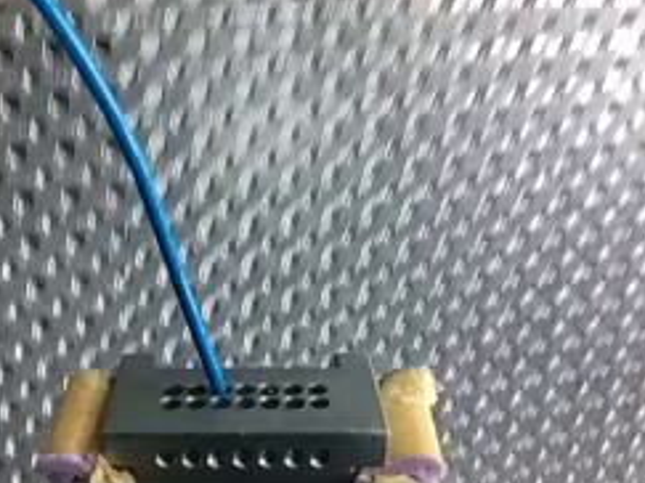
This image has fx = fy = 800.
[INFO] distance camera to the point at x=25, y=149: 33 cm.
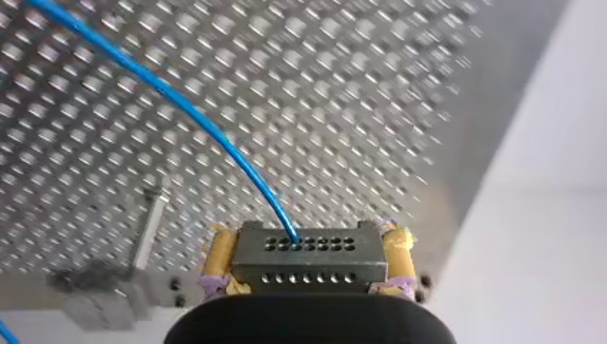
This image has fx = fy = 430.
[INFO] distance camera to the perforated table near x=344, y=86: 27 cm.
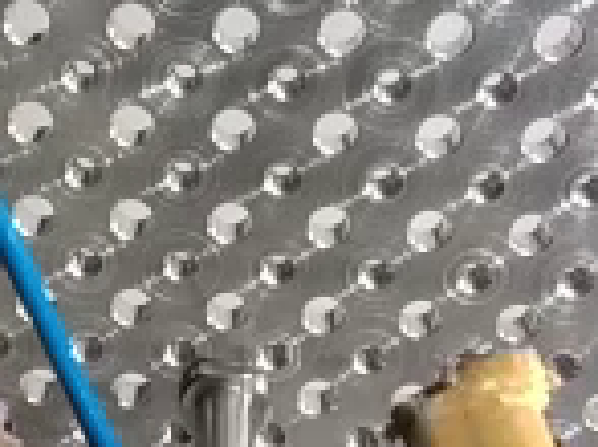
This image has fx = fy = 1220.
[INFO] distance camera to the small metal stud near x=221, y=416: 25 cm.
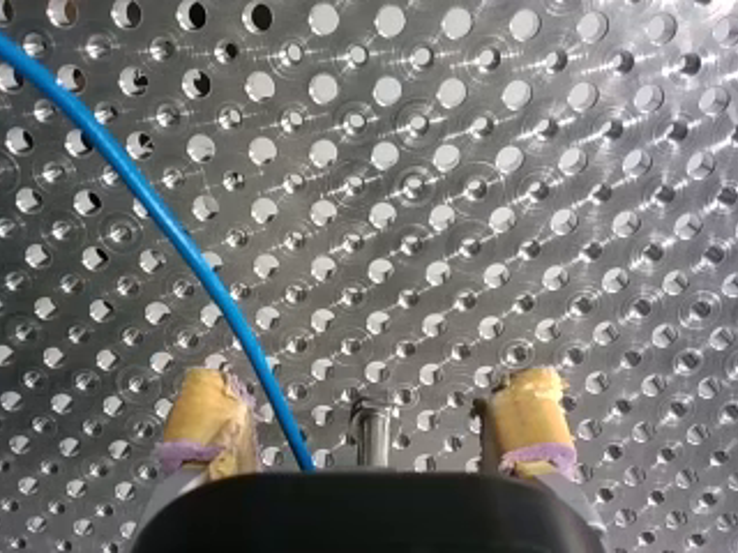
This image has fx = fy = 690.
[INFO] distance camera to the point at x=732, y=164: 22 cm.
